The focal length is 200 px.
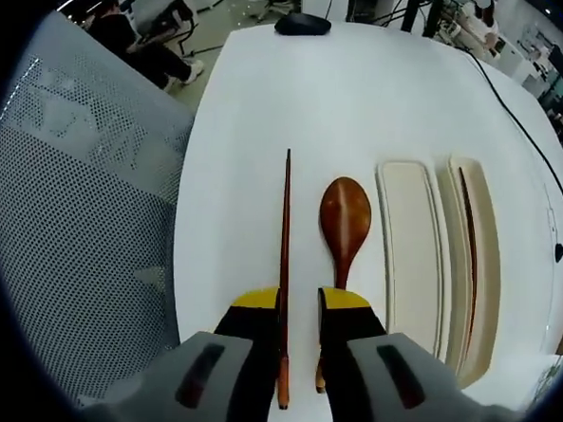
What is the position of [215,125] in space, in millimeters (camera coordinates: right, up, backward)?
(-73, 92, -198)

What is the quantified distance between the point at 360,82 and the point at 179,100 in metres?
1.61

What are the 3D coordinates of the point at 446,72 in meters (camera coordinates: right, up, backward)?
(0.289, 0.243, -0.196)

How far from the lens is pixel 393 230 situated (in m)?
0.14

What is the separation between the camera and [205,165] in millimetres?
184

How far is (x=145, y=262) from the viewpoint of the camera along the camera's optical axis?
0.16 metres

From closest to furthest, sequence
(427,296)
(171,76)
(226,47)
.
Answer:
(427,296) < (226,47) < (171,76)

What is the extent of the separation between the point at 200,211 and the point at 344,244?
12.4cm

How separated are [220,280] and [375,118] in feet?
0.70

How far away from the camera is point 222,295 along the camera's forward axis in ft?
0.48

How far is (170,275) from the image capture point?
0.18 m

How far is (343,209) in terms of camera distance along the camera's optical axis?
0.478ft

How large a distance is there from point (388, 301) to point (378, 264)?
3.2 cm

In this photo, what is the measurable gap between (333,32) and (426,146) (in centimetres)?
27.4

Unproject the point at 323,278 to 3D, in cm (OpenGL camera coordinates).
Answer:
(3.1, -5.1, -14.2)

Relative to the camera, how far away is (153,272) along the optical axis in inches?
6.60

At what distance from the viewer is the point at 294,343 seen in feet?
0.43

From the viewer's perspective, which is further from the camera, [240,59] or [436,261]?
[240,59]

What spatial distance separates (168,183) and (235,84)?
0.15m

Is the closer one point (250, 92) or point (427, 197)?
point (427, 197)

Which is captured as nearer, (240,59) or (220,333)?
(220,333)

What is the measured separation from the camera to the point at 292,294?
0.464 feet

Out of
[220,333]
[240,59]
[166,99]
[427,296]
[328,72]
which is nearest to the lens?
[220,333]
